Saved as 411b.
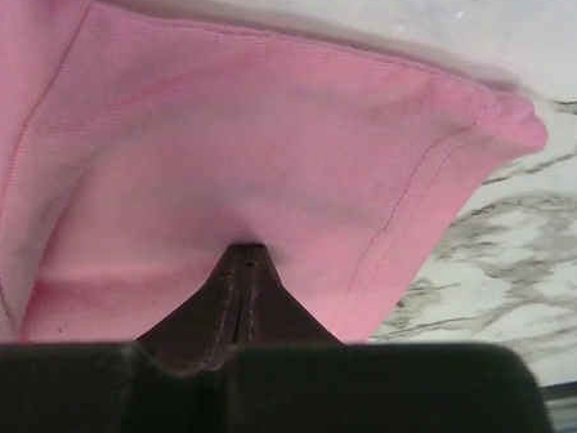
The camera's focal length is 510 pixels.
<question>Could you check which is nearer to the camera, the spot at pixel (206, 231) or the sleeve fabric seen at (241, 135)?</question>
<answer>That would be the sleeve fabric seen at (241, 135).</answer>
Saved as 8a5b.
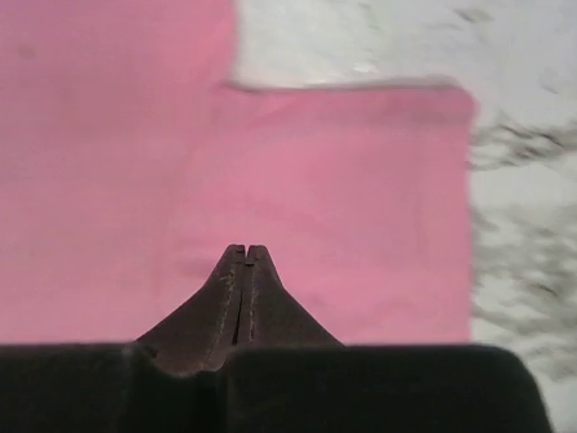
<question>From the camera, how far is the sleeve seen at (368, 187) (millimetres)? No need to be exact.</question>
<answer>Roughly 230 mm from the viewpoint.</answer>
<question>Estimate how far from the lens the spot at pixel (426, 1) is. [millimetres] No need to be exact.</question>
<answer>Depth: 193 mm.</answer>
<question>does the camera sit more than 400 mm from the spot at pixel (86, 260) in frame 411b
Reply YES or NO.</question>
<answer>NO.</answer>
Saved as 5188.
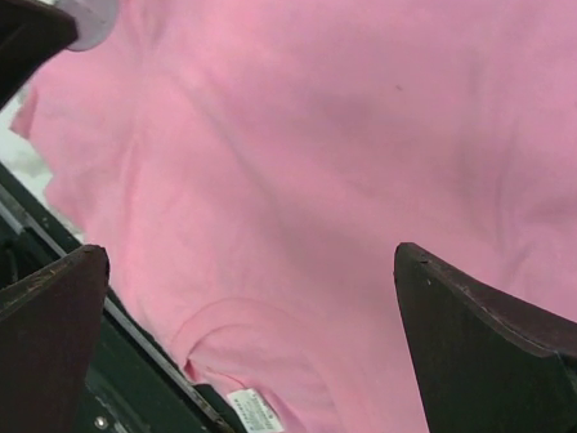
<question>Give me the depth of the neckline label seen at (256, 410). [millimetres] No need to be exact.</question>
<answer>It's roughly 323 mm from the lens.</answer>
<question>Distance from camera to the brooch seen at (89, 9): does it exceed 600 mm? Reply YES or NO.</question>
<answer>NO.</answer>
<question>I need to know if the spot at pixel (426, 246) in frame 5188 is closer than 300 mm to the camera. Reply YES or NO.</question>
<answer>YES.</answer>
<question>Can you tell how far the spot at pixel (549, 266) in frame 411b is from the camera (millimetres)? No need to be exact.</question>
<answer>Roughly 195 mm.</answer>
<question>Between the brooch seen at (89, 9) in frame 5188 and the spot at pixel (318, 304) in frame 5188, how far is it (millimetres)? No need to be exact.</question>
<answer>Close to 206 mm.</answer>
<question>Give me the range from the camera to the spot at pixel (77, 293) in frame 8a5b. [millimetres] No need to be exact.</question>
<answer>241 mm or so.</answer>
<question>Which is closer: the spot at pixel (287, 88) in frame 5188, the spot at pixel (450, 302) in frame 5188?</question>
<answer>The spot at pixel (450, 302) in frame 5188 is nearer the lens.</answer>
